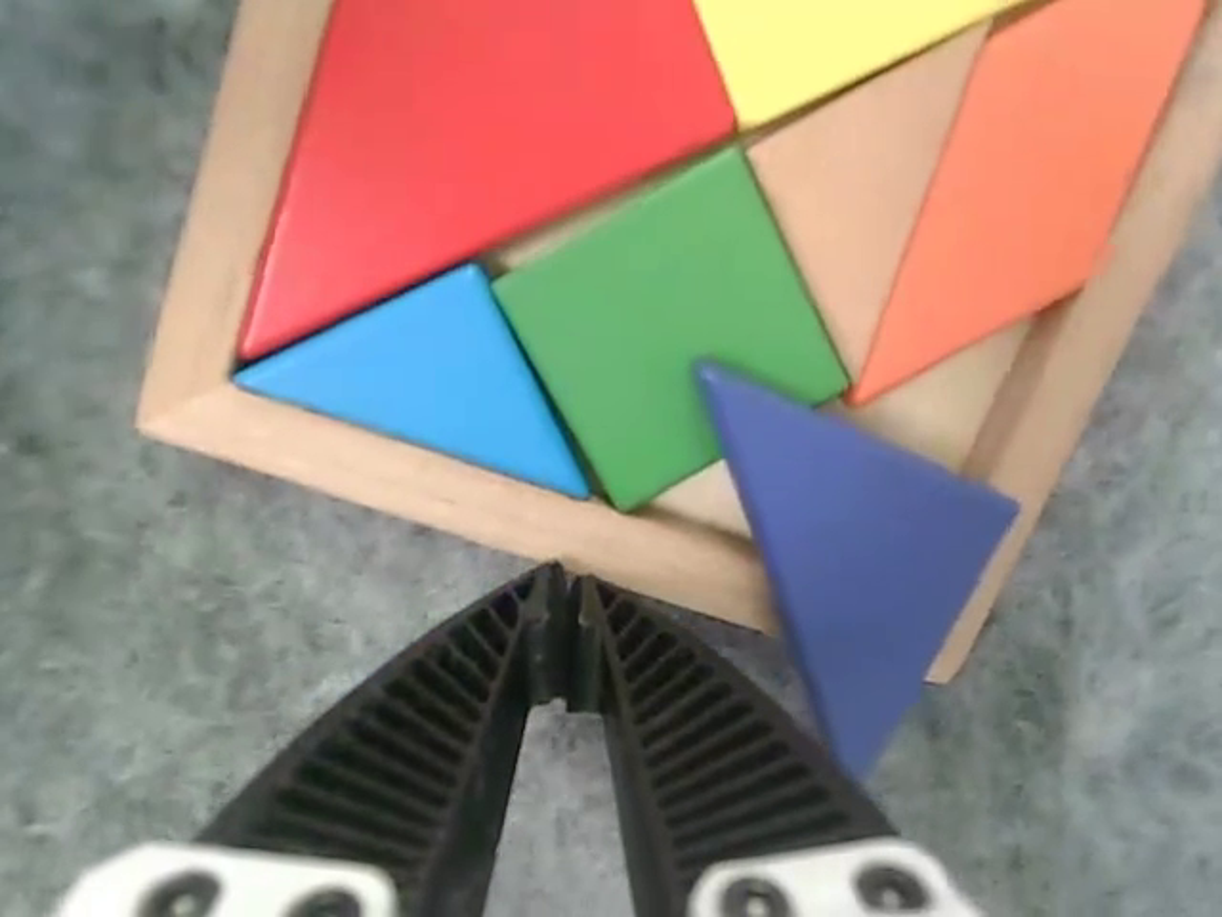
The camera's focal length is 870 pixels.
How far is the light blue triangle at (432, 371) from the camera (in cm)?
11.8
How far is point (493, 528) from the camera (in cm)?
12.4
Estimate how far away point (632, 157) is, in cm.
11.0
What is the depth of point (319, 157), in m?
0.108
